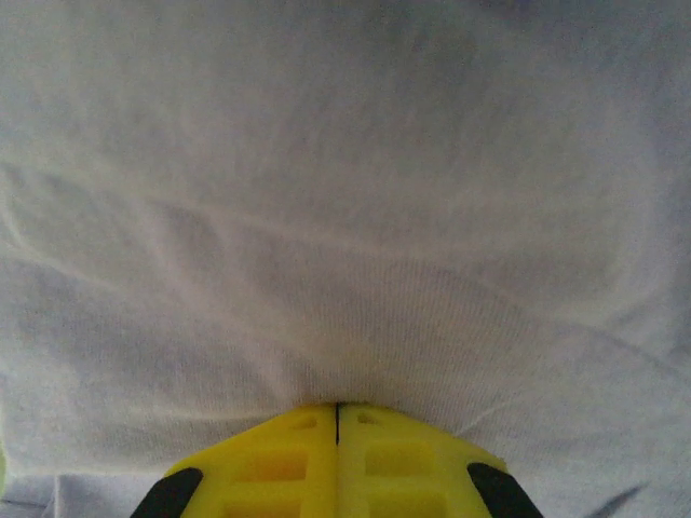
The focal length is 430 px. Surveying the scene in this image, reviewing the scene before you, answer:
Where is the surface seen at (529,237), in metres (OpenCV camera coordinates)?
(0.027, -0.003, 0.060)

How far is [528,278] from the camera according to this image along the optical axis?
64mm

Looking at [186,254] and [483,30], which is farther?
[186,254]

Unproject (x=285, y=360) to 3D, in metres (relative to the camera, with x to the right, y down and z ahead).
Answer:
(-0.011, 0.020, 0.085)

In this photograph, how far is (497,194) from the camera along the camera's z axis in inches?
2.23

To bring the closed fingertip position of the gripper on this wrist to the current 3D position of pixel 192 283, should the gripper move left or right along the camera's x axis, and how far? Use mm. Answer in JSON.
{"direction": "left", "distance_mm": 28}

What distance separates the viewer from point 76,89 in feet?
0.18

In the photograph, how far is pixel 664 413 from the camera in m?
0.08

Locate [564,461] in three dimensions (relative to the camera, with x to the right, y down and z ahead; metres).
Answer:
(0.050, 0.045, 0.093)

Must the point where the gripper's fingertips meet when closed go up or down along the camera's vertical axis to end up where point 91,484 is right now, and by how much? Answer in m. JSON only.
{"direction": "down", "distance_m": 0.026}

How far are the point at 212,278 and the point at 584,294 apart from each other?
0.199ft

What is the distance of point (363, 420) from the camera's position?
7.9 centimetres

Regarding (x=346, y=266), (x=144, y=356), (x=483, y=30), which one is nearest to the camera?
(x=483, y=30)

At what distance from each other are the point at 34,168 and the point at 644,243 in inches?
3.56

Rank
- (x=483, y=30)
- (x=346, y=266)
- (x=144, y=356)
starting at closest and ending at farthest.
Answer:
(x=483, y=30) → (x=346, y=266) → (x=144, y=356)

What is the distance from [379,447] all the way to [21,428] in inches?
3.89

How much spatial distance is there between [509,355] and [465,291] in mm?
17

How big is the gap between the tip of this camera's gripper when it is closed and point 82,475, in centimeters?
7.5

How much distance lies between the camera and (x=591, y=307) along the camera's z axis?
66 millimetres

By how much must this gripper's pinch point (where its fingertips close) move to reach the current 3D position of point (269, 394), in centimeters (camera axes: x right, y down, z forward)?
(-1.7, -0.5, 0.0)

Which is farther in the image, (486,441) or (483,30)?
(486,441)

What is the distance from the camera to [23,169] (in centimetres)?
6.6

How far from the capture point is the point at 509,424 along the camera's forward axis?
88mm

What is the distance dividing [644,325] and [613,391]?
1.7 cm

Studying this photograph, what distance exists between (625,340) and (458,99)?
1.96 inches

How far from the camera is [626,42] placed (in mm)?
44

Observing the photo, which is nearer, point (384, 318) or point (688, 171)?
point (688, 171)
